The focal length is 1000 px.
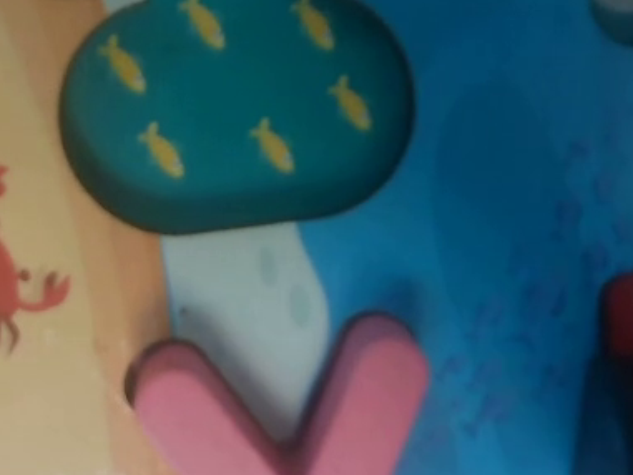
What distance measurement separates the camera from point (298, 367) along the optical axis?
125mm

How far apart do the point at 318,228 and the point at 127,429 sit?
0.113 ft

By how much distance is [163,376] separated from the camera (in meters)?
0.119

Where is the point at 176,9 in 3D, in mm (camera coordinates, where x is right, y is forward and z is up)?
(-16, 116, 26)

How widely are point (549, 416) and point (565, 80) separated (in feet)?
0.141

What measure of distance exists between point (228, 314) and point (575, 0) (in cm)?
5.7

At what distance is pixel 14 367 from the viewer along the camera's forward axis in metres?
0.121

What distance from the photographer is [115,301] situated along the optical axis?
0.122 m

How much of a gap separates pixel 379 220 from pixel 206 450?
3.5 centimetres

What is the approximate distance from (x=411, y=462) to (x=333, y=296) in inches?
0.96

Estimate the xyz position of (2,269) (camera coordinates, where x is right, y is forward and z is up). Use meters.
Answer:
(-0.037, 0.119, -0.004)

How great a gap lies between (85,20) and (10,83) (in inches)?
0.44

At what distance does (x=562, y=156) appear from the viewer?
125 millimetres

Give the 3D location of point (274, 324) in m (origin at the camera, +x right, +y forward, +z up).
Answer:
(-0.005, 0.124, -0.011)

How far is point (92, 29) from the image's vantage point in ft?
0.379

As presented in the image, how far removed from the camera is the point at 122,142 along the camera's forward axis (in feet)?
0.386

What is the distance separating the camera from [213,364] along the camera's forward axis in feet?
0.406

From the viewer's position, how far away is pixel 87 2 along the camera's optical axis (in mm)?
115
